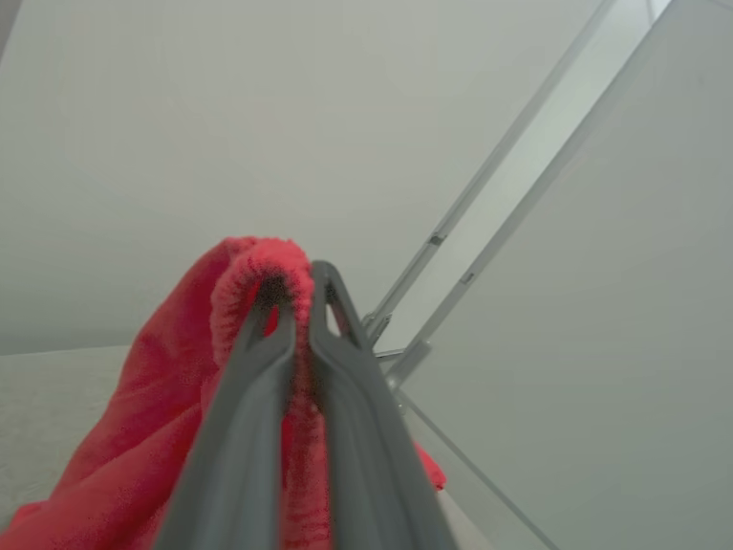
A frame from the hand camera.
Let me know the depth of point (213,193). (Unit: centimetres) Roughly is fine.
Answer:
About 67 centimeters.
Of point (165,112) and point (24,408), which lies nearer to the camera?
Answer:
Point (24,408).
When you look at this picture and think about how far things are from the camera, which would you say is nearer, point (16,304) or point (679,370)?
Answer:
Point (16,304).
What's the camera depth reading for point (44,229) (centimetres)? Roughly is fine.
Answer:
About 55 centimeters.
